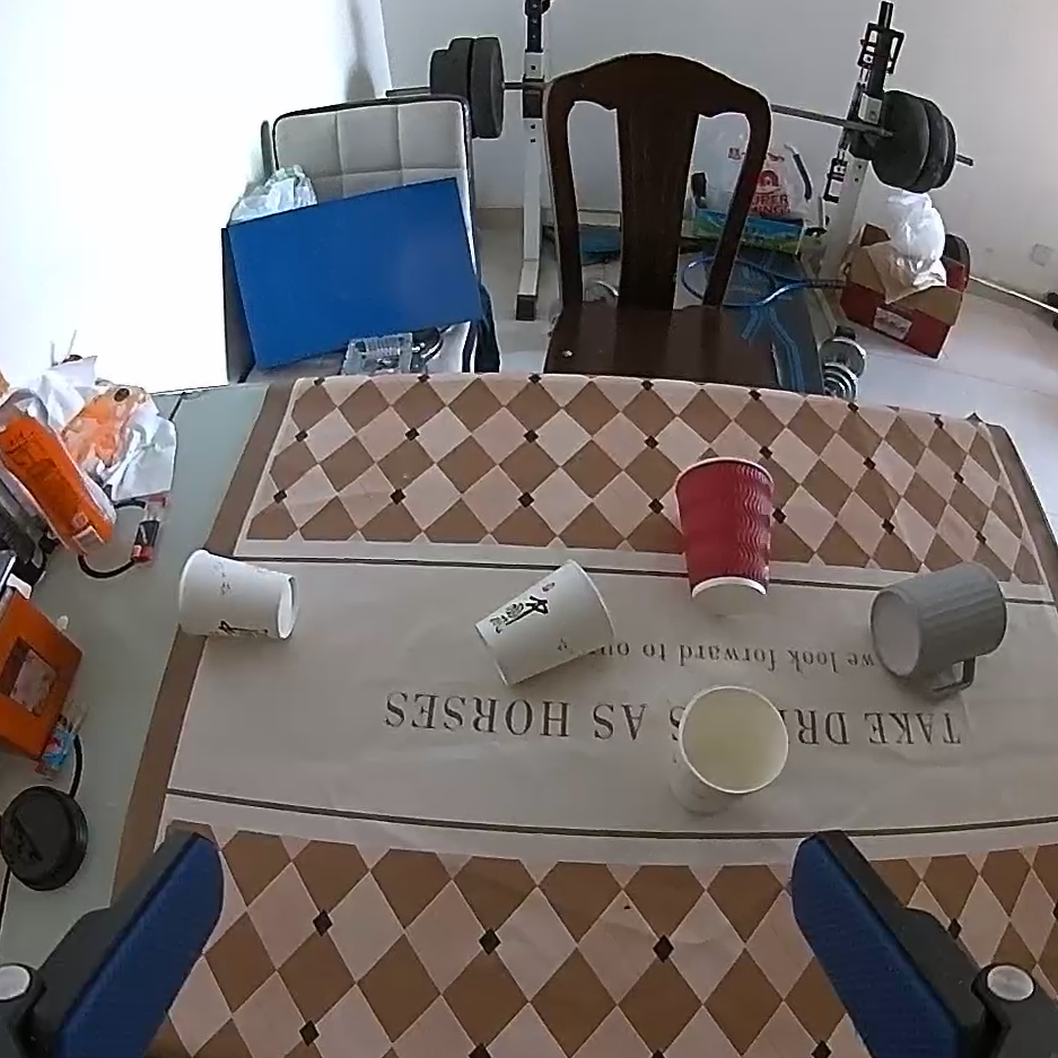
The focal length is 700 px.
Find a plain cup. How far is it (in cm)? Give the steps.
Location: (225, 597)
Opposite edges: (235, 635), (239, 561)
Span in pixels = sqrt((239 - 235)^2 + (635 - 561)^2) = 74 px
Actual span ≈ 6.0 cm
Depth = focal length * actual span / span in pixels = 700 * 6.0 / 74 = 56.8 cm
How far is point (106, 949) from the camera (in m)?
0.077
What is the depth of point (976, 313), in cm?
203.0
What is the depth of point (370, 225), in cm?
109.6
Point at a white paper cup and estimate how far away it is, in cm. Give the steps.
Location: (557, 618)
Opposite edges: (490, 652), (601, 597)
Span in pixels = sqrt((601 - 490)^2 + (652 - 597)^2) = 124 px
Actual span ≈ 9.1 cm
Depth = focal length * actual span / span in pixels = 700 * 9.1 / 124 = 51.4 cm
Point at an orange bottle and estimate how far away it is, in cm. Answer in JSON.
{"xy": [18, 429], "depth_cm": 48.3}
